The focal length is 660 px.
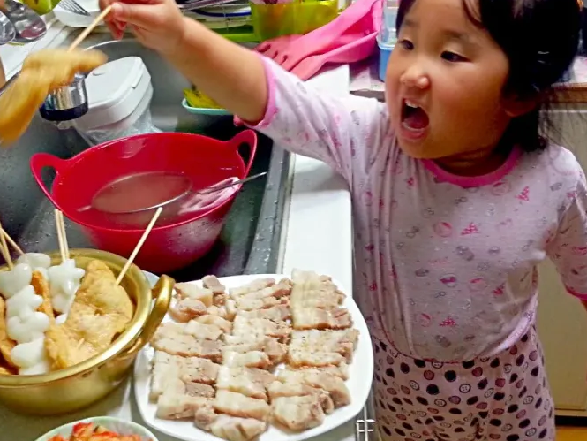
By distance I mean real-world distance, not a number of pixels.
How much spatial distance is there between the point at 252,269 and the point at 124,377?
0.71 ft

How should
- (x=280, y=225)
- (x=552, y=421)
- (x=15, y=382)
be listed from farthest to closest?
(x=552, y=421), (x=280, y=225), (x=15, y=382)

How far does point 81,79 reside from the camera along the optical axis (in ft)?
3.54

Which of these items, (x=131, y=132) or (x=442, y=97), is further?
(x=131, y=132)

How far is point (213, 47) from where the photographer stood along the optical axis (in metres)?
0.79

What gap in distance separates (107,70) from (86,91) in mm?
87

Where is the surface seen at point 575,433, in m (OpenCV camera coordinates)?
(0.75, 0.57, 1.73)

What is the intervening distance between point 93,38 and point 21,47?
0.15 meters

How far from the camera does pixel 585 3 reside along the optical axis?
1294mm

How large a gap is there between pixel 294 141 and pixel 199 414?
397 millimetres

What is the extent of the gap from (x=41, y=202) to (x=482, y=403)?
80cm

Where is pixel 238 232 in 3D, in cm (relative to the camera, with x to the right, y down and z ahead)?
(-8, 2, 101)

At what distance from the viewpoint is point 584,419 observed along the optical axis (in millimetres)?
1755

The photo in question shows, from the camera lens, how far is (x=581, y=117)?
125cm

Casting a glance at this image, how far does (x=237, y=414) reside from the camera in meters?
0.61

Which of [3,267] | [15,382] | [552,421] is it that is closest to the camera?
[15,382]

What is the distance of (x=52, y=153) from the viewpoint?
1.21m

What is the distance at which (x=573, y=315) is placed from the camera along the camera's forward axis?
155 centimetres

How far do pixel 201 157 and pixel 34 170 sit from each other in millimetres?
251

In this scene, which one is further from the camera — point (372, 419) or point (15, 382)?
point (372, 419)

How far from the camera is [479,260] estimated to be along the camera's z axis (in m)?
0.86

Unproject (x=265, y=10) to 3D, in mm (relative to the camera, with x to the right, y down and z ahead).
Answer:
(-53, -393, 1242)

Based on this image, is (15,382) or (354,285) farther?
(354,285)
